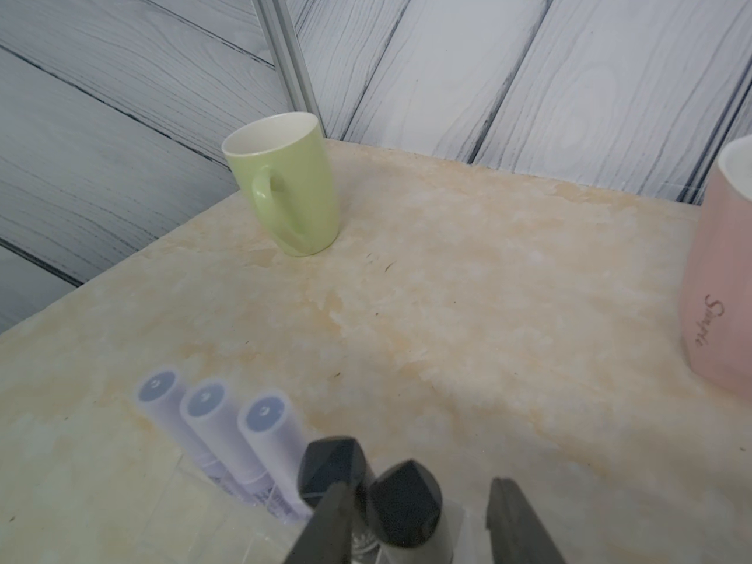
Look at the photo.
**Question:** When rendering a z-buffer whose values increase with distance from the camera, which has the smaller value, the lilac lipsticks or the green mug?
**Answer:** The lilac lipsticks

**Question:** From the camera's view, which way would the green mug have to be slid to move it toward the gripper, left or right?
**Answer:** Right

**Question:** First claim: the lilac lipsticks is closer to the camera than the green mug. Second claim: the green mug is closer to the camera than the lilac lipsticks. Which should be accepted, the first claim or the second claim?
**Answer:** The first claim

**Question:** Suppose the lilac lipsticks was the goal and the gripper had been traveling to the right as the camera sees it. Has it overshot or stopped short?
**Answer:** Overshot

